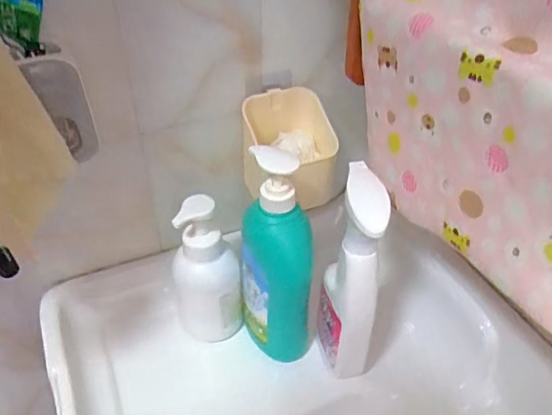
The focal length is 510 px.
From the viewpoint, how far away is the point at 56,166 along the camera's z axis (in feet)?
1.545

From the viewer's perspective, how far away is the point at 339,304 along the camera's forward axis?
21.09 inches

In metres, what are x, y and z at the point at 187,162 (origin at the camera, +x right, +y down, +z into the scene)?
(-0.112, -0.057, 0.649)

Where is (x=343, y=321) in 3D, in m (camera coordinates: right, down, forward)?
(0.072, 0.122, 0.545)

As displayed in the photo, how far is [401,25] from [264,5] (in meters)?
0.138

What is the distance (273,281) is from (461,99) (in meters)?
0.292

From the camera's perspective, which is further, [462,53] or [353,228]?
[353,228]

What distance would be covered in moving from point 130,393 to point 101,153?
302 millimetres

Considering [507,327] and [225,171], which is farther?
[225,171]

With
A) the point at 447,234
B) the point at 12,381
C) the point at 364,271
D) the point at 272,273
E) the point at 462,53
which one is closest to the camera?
the point at 462,53

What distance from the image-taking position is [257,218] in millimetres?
527

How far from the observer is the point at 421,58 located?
0.418 m

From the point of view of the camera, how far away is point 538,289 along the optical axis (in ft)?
1.196

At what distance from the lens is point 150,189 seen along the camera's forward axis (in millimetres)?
651

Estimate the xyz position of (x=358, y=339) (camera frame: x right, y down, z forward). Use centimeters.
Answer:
(9.2, 14.7, 56.8)

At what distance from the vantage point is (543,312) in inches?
14.22

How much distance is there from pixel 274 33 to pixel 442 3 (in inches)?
7.67

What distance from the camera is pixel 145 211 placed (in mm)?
668

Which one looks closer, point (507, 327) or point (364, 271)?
point (364, 271)

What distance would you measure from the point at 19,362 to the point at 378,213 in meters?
0.577

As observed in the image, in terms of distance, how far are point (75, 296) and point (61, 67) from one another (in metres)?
0.312

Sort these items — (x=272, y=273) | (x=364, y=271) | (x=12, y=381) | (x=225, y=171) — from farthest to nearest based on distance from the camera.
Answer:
(x=12, y=381)
(x=225, y=171)
(x=272, y=273)
(x=364, y=271)

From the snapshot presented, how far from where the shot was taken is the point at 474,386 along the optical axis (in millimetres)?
583
